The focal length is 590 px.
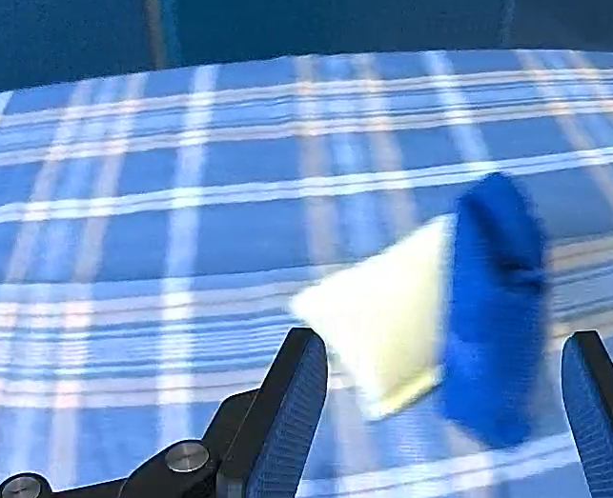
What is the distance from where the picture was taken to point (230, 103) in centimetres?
34.5

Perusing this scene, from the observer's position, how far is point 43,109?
14.00 inches

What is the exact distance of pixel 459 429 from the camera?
0.20 metres

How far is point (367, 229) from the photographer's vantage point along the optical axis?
27.3cm

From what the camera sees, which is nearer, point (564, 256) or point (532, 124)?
point (564, 256)

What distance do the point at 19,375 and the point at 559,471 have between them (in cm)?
21.8

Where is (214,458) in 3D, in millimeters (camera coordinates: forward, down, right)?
(85, 31, -15)

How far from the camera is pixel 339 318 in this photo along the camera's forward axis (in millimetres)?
213

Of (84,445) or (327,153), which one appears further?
(327,153)

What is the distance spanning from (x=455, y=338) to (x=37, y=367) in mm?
173

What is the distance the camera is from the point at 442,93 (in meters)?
0.34

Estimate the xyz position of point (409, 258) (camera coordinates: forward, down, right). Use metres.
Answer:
(0.226, 0.004, 0.040)

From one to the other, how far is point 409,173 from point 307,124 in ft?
0.23

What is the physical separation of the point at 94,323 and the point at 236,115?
0.15 m

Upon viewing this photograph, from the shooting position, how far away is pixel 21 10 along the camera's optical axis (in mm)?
452

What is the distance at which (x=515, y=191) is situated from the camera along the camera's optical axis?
0.20 metres

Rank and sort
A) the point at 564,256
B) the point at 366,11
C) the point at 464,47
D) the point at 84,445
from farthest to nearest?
the point at 464,47
the point at 366,11
the point at 564,256
the point at 84,445

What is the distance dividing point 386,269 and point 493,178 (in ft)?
0.17

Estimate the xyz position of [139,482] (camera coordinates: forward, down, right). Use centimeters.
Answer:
(7.9, 3.4, -2.6)

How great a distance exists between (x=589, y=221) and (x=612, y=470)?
218mm

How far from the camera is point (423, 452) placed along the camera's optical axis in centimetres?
19.9

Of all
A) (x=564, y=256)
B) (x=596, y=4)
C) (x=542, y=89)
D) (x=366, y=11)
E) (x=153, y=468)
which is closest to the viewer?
(x=153, y=468)

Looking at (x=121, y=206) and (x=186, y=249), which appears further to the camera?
(x=121, y=206)
